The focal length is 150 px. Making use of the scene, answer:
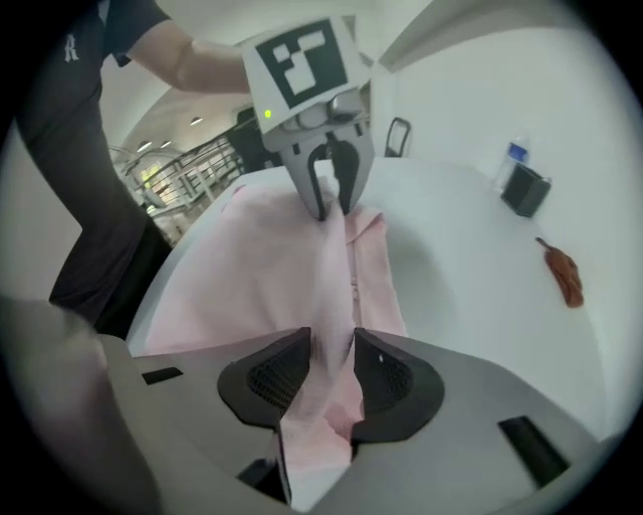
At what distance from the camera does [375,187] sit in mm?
343

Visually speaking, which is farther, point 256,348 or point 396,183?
point 396,183

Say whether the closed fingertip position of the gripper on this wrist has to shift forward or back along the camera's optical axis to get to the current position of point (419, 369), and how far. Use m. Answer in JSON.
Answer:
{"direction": "back", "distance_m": 0.055}

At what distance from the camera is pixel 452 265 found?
192mm

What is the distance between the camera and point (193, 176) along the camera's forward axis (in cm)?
238.0

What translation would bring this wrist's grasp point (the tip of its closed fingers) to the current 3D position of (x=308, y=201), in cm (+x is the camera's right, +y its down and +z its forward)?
(-1.5, -11.6, 6.4)

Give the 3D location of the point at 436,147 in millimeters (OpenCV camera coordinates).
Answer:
(626, -624, 652)

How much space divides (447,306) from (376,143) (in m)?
2.178

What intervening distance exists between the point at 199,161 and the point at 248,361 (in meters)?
3.953

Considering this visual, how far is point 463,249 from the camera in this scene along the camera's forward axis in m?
0.204

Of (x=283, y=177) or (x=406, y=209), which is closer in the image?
(x=406, y=209)

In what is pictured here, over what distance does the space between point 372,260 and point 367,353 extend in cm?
11.1

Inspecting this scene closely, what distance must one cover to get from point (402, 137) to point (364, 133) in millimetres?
1447

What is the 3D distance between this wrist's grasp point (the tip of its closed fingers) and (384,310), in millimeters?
75

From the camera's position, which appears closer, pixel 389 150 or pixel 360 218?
pixel 360 218

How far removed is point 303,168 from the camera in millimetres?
142

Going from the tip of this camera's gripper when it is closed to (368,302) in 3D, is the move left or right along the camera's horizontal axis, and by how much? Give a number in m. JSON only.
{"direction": "right", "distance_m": 0.049}

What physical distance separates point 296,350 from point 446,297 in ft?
0.625

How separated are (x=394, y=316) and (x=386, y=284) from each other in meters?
0.035

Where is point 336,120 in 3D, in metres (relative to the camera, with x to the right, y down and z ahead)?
(0.008, -0.121, 0.109)

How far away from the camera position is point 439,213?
26.2 centimetres

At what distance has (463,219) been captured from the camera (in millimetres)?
244

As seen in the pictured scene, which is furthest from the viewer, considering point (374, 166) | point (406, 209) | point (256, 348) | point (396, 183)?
point (374, 166)

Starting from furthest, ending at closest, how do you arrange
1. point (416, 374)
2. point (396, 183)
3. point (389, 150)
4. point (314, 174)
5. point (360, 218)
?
point (389, 150) → point (396, 183) → point (360, 218) → point (314, 174) → point (416, 374)

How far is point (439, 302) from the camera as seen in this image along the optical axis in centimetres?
16.3

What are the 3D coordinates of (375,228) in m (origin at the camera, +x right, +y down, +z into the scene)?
(0.065, -0.037, 0.202)

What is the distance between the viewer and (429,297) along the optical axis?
170 mm
